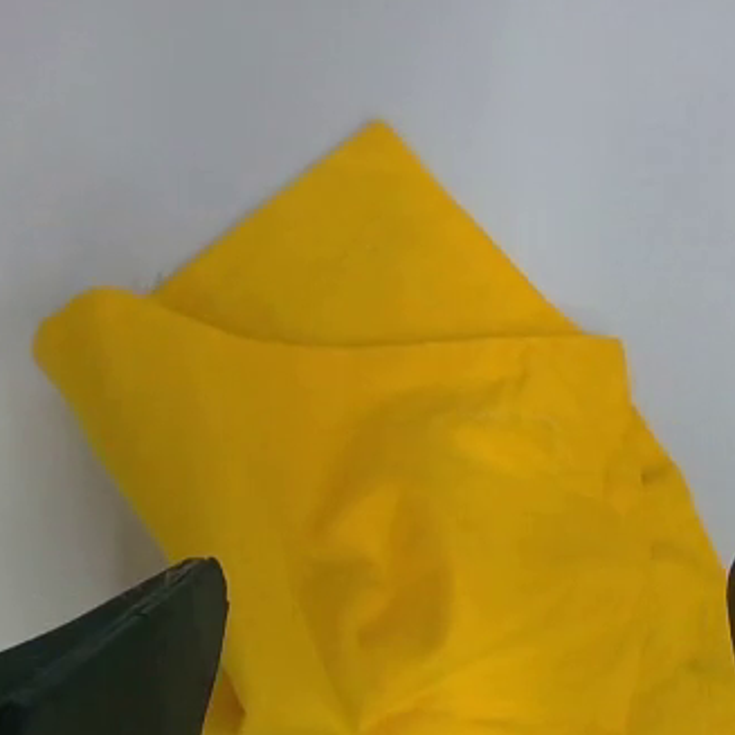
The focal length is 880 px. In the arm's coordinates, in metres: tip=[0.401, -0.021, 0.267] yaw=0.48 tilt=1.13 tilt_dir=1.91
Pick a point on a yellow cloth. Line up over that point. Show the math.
Yellow cloth: pixel (349, 410)
Where the gripper would land: (317, 633)
Offset right in the image ~ 0.010 m
Offset up in the image ~ 0.100 m
Image right, in the arm's axes = (cos(yaw), sin(yaw)) = (cos(0.48), sin(0.48)) = (0.887, 0.462)
Image up, in the arm's axes = (-sin(yaw), cos(yaw)) = (-0.462, 0.887)
Move = offset right * image right + offset up * image up = 0.010 * (0.887, 0.462) + 0.100 * (-0.462, 0.887) = (-0.037, 0.093) m
New position = tip + move = (0.401, -0.021) + (-0.037, 0.093) = (0.364, 0.072) m
Distance to move = sqrt((-0.037)**2 + 0.093**2) = 0.100 m
Already lined up (within 0.02 m)? 0.100 >= 0.02, so no
